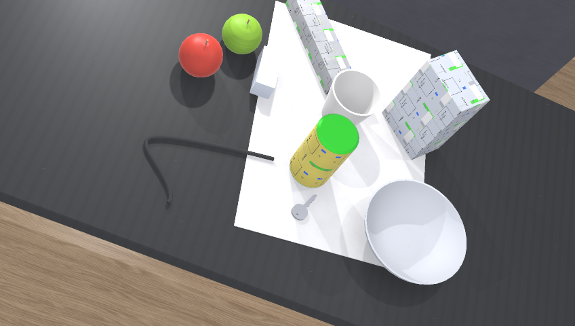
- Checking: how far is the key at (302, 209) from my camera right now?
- ~1.20 m
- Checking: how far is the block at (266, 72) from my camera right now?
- ~1.25 m
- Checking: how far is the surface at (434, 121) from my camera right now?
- ~1.23 m
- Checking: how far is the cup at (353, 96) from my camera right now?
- ~1.30 m
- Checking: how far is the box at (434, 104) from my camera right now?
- ~1.22 m
